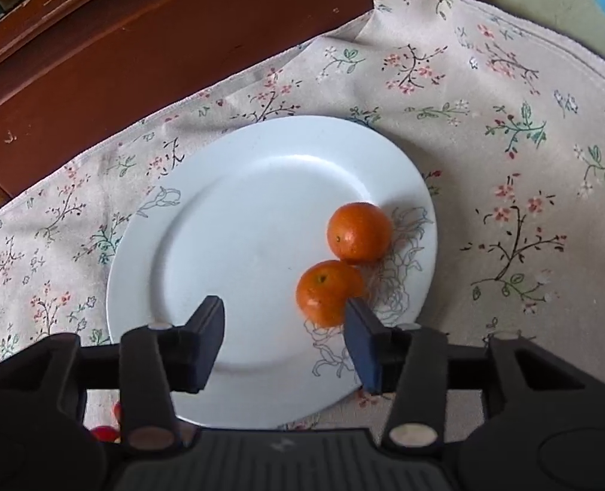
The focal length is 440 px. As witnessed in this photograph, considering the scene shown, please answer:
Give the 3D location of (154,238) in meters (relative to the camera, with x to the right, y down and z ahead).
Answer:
(-0.100, -0.003, 0.289)

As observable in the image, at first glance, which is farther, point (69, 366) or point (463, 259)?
point (463, 259)

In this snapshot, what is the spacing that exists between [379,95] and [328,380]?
20.5 centimetres

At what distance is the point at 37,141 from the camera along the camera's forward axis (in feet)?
1.165

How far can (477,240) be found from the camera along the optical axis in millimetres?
222

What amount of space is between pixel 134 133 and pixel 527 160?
31.7cm

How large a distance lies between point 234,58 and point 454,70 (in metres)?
0.179

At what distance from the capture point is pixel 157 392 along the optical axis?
71mm

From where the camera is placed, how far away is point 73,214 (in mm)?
355

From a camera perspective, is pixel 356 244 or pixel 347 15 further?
pixel 347 15

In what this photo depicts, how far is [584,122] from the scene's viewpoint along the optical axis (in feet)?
0.582

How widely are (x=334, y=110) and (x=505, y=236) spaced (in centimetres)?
15.7

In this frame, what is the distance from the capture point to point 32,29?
25.9 cm

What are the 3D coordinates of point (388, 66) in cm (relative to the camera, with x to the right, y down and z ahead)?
(6.5, -13.3, 31.0)

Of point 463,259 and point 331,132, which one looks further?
point 331,132

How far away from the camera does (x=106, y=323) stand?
0.906 ft

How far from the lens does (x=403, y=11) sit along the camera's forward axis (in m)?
0.298

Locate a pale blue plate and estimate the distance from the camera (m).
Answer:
(144,278), 0.273 m
